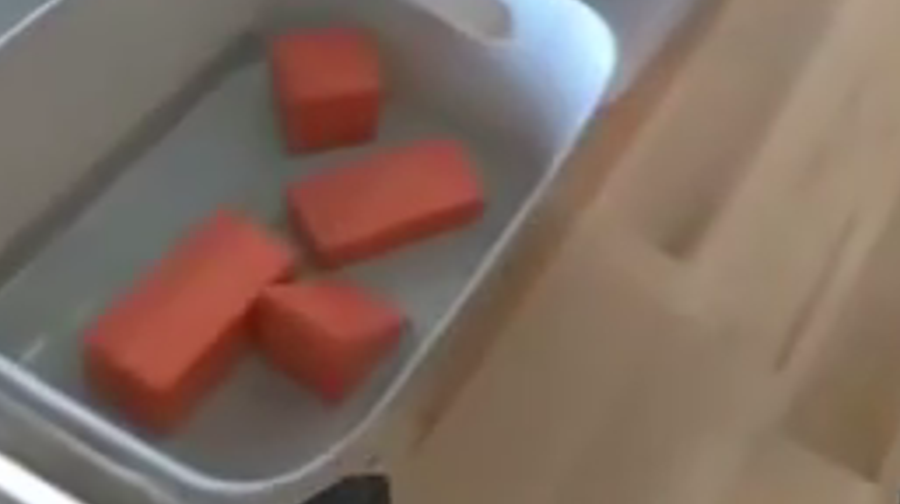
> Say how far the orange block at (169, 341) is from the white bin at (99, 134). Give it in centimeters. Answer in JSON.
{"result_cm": 9.0}
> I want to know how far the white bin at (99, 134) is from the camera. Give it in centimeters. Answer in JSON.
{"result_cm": 36.0}
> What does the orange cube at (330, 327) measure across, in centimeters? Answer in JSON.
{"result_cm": 3.6}
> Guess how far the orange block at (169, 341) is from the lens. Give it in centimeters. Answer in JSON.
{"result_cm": 31.3}
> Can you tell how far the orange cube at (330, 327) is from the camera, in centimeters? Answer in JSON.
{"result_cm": 31.5}
